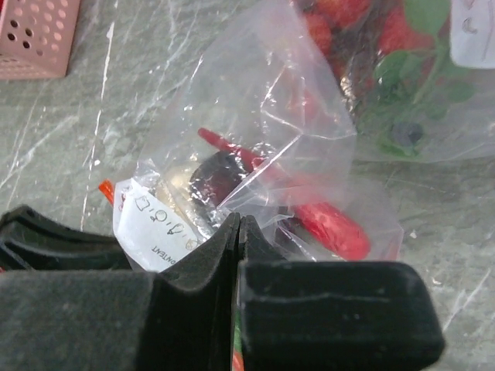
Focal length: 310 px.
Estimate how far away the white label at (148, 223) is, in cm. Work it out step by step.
Real span ≈ 4.6 cm
Edge pixels: (124, 248), (166, 206)
Span in pixels = √((166 − 124)² + (248 − 206)²) = 59 px
Depth = focal length × real span / span in pixels = 310 × 4.6 / 59 = 24.2 cm
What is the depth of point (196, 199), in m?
0.254
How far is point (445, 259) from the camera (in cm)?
21.8
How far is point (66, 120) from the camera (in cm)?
37.9
